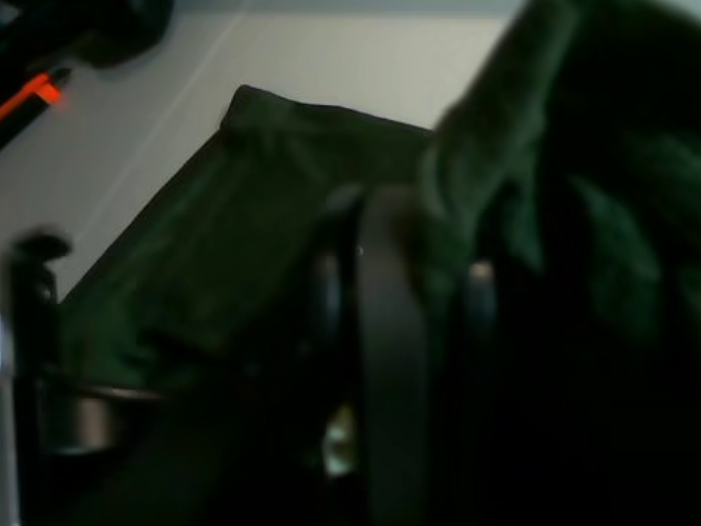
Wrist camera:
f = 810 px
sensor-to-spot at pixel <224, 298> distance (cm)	41
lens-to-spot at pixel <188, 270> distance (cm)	43
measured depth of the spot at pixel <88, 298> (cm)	47
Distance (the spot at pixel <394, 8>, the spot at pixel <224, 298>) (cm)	19
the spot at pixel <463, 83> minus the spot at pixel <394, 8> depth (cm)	-6
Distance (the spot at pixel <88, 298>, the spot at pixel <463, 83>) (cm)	24
